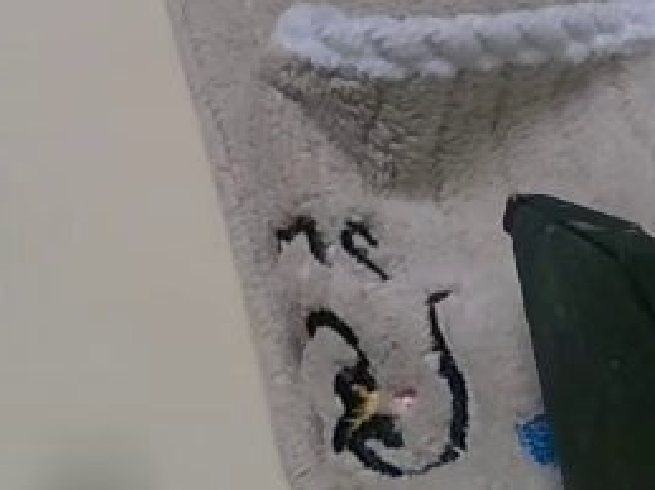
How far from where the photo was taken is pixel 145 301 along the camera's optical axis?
180mm

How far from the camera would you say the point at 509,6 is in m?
0.252

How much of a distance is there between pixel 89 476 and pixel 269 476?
2.8cm

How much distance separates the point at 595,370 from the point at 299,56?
0.270 ft

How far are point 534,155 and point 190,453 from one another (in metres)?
0.080

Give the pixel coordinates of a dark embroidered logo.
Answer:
(367, 385)

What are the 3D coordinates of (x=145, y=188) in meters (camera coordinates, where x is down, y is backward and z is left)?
(-0.011, -0.199, 0.037)

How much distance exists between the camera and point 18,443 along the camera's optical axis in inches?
6.20

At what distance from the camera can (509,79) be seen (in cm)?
18.0

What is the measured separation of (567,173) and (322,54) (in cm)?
4.8

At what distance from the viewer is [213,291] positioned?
0.604 ft

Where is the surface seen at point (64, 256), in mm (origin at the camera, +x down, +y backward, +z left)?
(2, -184, 50)

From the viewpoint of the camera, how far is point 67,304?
0.177m

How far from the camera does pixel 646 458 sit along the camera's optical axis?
0.096m

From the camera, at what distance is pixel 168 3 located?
24.4 centimetres
